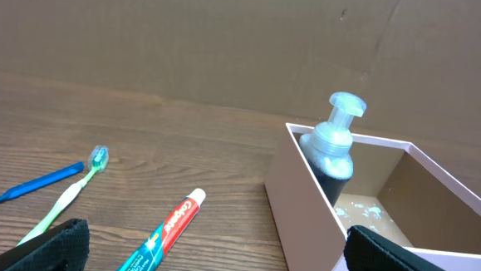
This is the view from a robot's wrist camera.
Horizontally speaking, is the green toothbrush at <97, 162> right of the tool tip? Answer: no
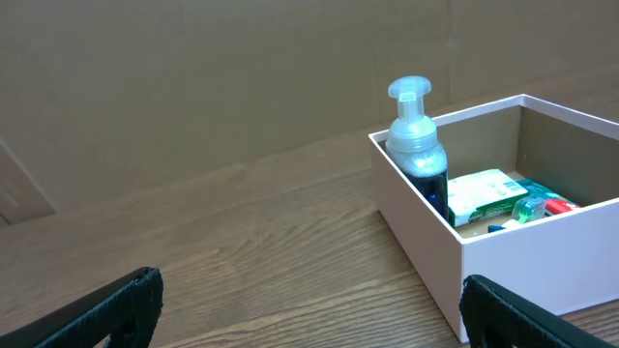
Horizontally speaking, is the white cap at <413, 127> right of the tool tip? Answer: yes
